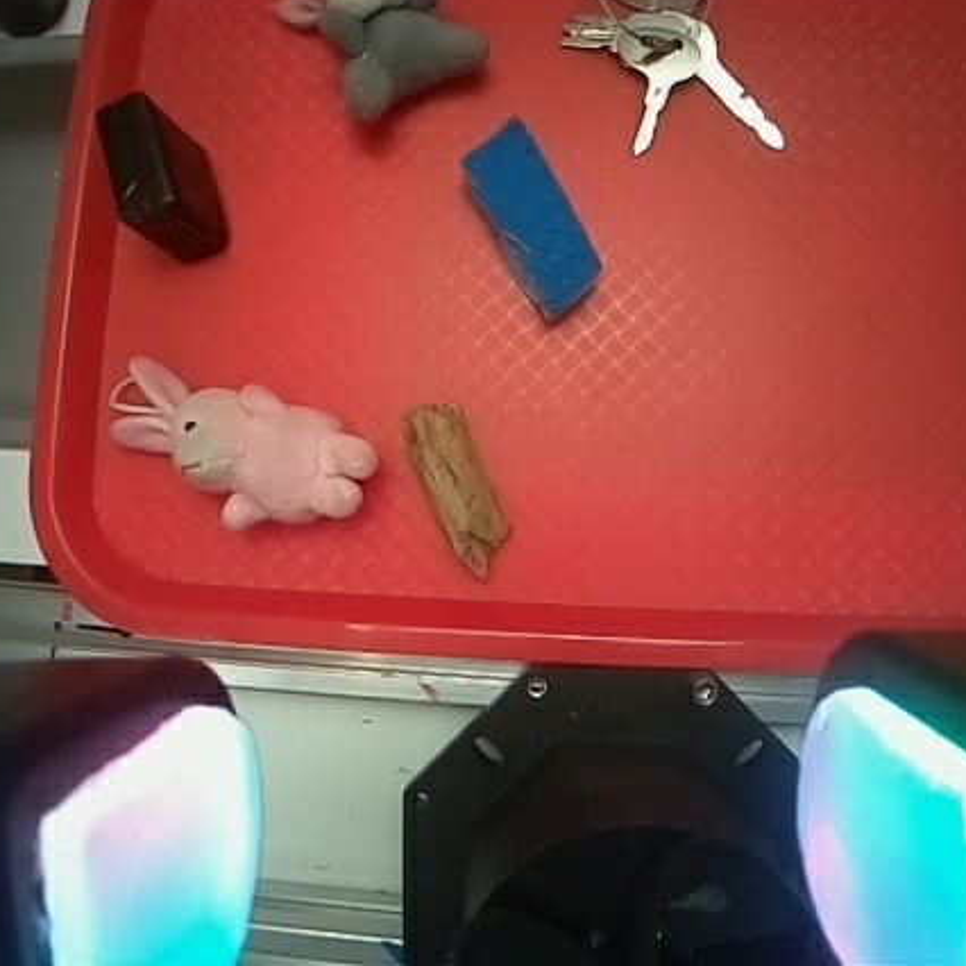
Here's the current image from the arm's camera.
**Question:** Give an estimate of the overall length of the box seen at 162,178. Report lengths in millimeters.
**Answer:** I'd guess 63 mm.

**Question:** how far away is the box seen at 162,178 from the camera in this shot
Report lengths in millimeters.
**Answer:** 256 mm or so.

